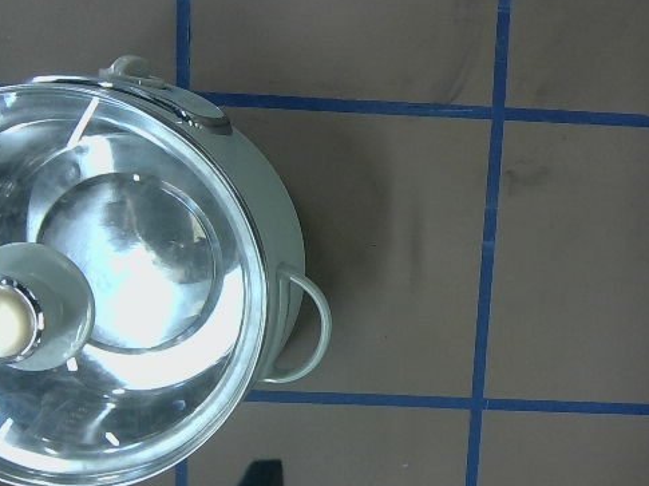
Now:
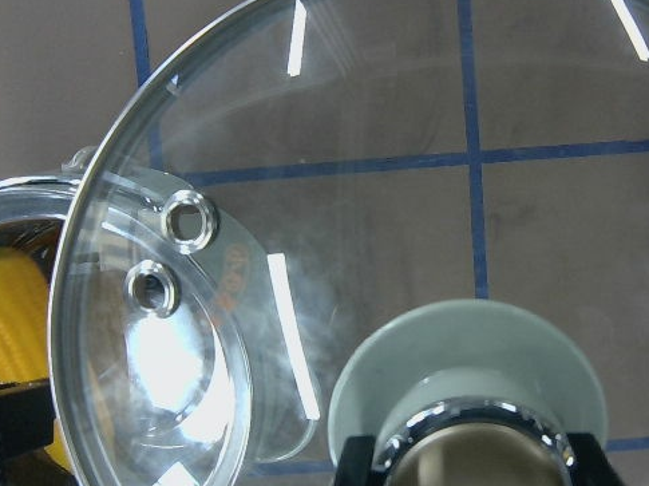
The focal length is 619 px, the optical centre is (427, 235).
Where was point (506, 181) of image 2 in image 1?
[526, 140]
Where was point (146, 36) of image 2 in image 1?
out of view
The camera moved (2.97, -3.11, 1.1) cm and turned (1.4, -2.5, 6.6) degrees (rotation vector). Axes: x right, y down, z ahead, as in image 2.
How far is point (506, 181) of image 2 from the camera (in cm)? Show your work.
Same point in image 1: (526, 140)
Lens distortion: small
With the camera's turn undone = (526, 140) rotated by (-1.4, 2.5, -6.6) degrees = (543, 142)
Disparity in y = 142 - 181 = -39 px
Pixels from centre = 142 - 235 = -93 px
Depth = (focal length * move down - pixels from centre * move ahead) / disparity = (619 * (-3.11) - (-93) * 1.1) / (-39) = (-1925.09 - (-102.3)) / (-39) = -1822.79 / (-39) = 46.7 cm
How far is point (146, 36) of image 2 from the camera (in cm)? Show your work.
Same point in image 1: out of view, so can't triangulate
Depth ≈ 46.0 cm
